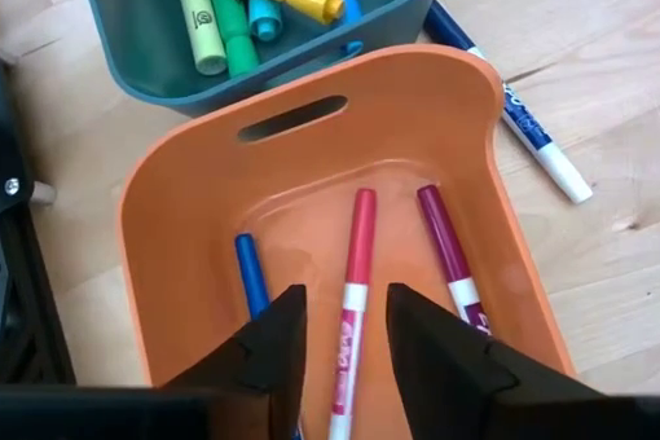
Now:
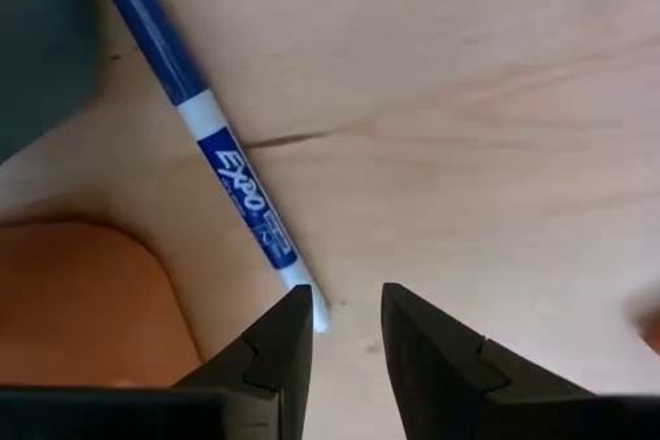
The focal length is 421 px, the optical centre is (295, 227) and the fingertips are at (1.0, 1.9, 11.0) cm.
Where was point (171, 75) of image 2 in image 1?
[456, 43]
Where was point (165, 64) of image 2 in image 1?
[455, 35]
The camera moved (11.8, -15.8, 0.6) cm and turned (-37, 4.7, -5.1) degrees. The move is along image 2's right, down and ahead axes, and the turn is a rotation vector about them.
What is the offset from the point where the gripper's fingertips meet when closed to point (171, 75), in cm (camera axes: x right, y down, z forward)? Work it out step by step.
In image 1: (456, 43)
Lens distortion: small
With the camera's turn undone = (456, 43) rotated by (37, -4.7, 5.1) degrees = (572, -454)
Disparity in y = -454 - 75 = -529 px
Pixels from centre = -454 - 227 = -681 px
Depth = (focal length * move down - pixels from centre * move ahead) / disparity = (421 * (-15.8) - (-681) * 0.6) / (-529) = (-6651.8 - (-408.6)) / (-529) = -6243.2 / (-529) = 11.8 cm
Right of the camera = (x - centre x) * depth / focal length = (171 - 295) * 11.8 / 421 = -3.5 cm
Down from the camera = (y - centre y) * depth / focal length = (75 - 227) * 11.8 / 421 = -4.3 cm
From the fingertips = (right, down, depth) - fingertips = (-3.5, -4.3, 11.8) - (1.0, 1.9, 11.0) = (-4.5, -6.2, 0.8) cm
If I closed now, would that point be between the fingertips? no
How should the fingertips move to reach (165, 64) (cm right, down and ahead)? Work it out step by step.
In image 1: (455, 35)
Lens distortion: small
With the camera's turn undone = (455, 35) rotated by (37, -4.7, 5.1) degrees = (578, -479)
Disparity in y = -479 - 64 = -543 px
Pixels from centre = -479 - 227 = -706 px
Depth = (focal length * move down - pixels from centre * move ahead) / disparity = (421 * (-15.8) - (-706) * 0.6) / (-543) = (-6651.8 - (-423.6)) / (-543) = -6228.2 / (-543) = 11.5 cm
Right of the camera = (x - centre x) * depth / focal length = (165 - 295) * 11.5 / 421 = -3.6 cm
Down from the camera = (y - centre y) * depth / focal length = (64 - 227) * 11.5 / 421 = -4.5 cm
From the fingertips = (right, down, depth) - fingertips = (-3.6, -4.5, 11.5) - (1.0, 1.9, 11.0) = (-4.6, -6.4, 0.5) cm
If I closed now, would that point be between the fingertips? no
